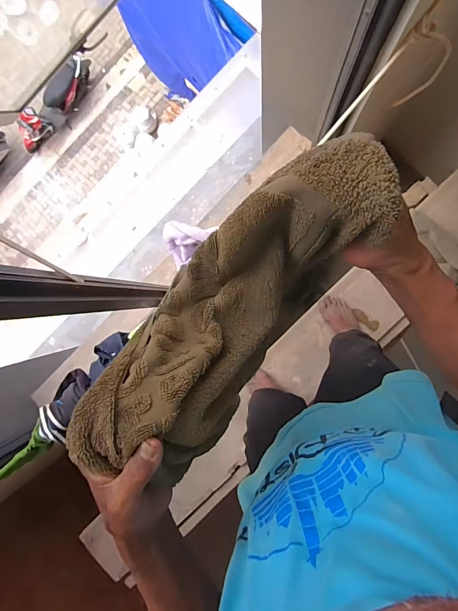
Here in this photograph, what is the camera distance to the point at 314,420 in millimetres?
528

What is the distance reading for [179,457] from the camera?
1.129ft

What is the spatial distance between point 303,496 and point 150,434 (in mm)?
150

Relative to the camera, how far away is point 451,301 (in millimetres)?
347

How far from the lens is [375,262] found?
0.346m

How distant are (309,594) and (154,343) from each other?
0.218 metres

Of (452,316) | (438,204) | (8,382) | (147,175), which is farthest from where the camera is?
(147,175)

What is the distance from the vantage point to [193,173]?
249.4 centimetres

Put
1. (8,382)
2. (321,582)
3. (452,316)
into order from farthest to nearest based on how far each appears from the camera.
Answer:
(8,382) > (452,316) > (321,582)

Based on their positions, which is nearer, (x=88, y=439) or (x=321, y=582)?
(x=321, y=582)

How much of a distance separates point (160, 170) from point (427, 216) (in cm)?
191.6

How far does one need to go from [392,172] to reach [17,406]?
162.4 cm

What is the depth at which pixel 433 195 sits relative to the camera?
1.179 meters

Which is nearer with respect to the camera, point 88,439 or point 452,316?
point 88,439

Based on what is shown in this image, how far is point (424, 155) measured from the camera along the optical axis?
176.9 centimetres

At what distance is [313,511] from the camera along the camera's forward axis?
0.293 m

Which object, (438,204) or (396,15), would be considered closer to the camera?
(396,15)

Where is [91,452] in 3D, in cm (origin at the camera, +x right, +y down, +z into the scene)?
(-10.8, 11.5, 27.7)

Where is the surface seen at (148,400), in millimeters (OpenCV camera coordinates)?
(-65, 76, 283)

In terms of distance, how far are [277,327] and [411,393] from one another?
4.794 feet

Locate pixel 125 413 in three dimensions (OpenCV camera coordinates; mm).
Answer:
(-82, 86, 280)

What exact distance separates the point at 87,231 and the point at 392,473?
2.701 m

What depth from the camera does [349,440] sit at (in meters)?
0.352
